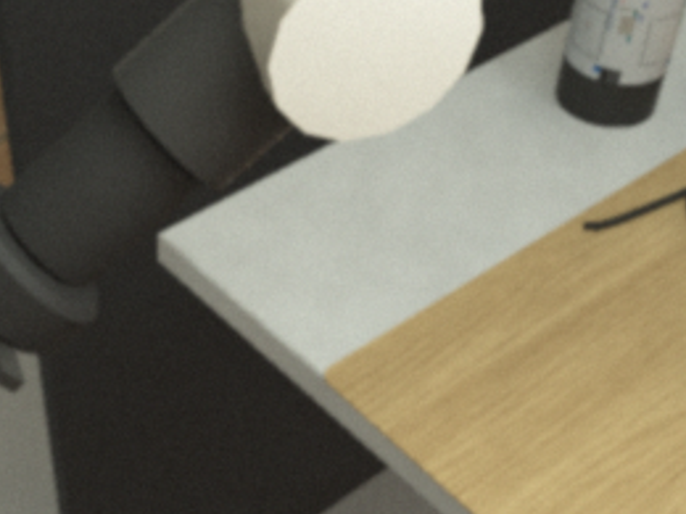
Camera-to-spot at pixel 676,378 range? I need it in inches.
30.8 inches.
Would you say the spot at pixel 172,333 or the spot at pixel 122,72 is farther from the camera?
The spot at pixel 172,333.
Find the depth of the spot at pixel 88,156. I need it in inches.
15.5 inches.
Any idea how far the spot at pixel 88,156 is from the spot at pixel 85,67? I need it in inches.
22.2 inches.
